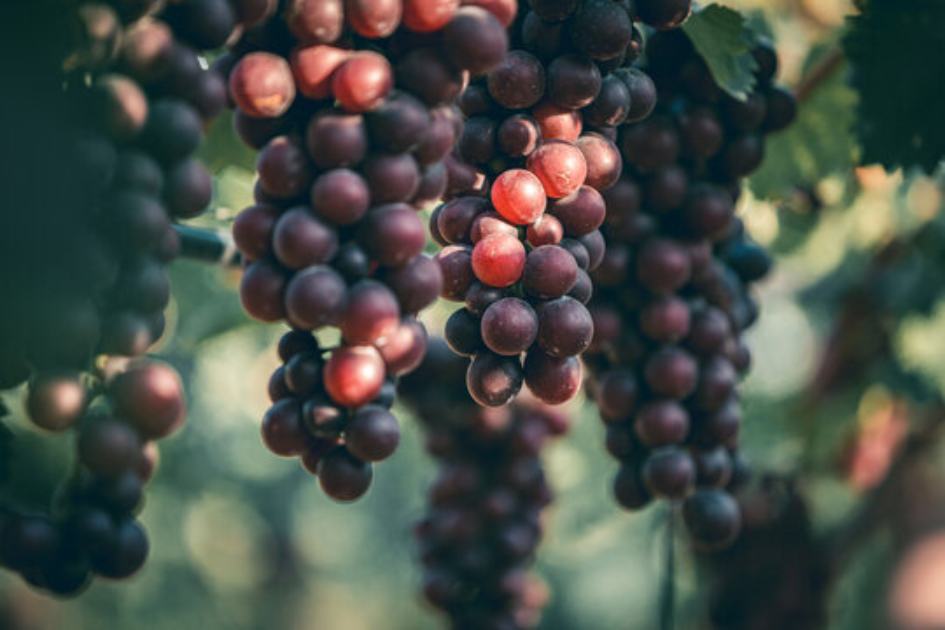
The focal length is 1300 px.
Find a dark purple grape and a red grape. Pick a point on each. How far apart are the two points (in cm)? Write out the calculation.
Dark purple grape: at (475, 41), depth ≈ 34.9 cm
Red grape: at (354, 375), depth ≈ 35.2 cm
Offset across the image ≈ 9.6 cm
Depth offset = 35.2 − 34.9 = 0.3 cm
Straight-line distance = √(offset across the image² + depth offset²) = √(9.6² + 0.3²) = 9.6 cm
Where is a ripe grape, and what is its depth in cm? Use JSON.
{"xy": [263, 84], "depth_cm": 35.3}
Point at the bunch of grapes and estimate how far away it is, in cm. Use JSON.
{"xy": [681, 287], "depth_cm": 48.6}
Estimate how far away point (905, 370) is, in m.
0.718
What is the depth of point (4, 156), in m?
0.313
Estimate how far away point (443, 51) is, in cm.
35.6
